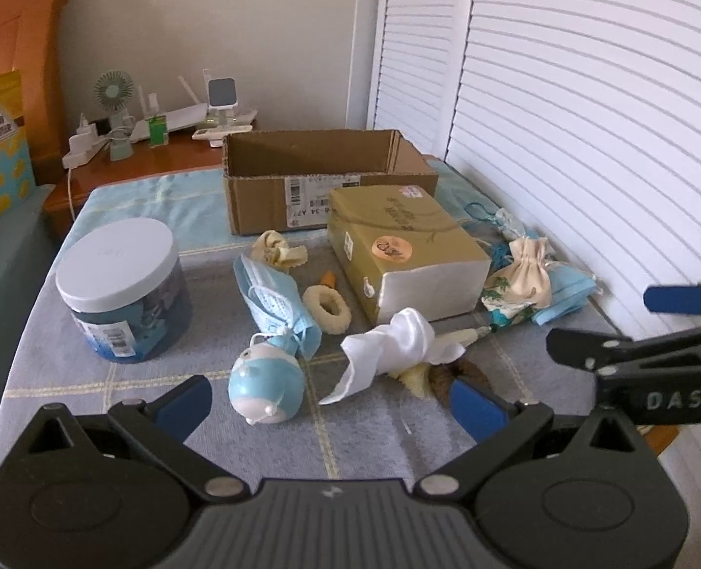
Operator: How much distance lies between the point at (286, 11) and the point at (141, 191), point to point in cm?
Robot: 71.5 cm
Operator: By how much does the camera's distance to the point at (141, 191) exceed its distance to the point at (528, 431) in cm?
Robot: 36.3 cm
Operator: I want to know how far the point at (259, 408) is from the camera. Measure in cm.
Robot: 19.2 cm
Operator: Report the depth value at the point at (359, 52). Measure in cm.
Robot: 90.1 cm
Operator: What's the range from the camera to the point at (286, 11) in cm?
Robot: 77.9 cm
